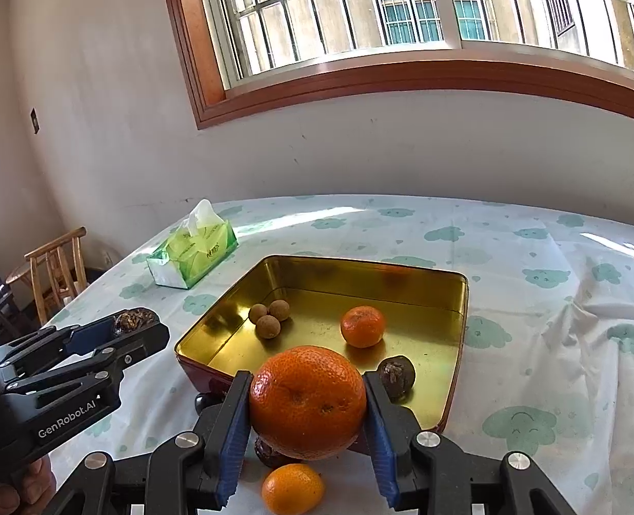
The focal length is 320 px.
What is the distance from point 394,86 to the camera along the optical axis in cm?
61.3

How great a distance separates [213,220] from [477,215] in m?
0.448

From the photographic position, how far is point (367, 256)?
1.454ft

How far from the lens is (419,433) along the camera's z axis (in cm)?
7.3

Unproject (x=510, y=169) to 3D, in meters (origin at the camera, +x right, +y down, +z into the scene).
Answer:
(0.420, -0.206, 0.582)

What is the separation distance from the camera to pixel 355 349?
11.52 inches

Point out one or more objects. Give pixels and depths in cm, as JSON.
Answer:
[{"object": "large orange", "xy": [308, 402], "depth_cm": 9.0}]

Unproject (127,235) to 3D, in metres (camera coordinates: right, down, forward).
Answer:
(-1.026, -0.149, 1.507)

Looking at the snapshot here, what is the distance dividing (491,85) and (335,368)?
2.211 ft

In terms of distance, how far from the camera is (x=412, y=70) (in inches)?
22.57

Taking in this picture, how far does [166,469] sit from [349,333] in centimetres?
23.8

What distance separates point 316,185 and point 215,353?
24.42 inches

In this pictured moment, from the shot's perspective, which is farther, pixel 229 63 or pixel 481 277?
pixel 229 63

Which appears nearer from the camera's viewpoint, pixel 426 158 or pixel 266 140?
pixel 426 158

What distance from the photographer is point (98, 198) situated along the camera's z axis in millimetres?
1493

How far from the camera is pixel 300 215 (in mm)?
628

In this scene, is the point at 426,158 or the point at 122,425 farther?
the point at 426,158

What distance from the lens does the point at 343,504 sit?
0.162 meters
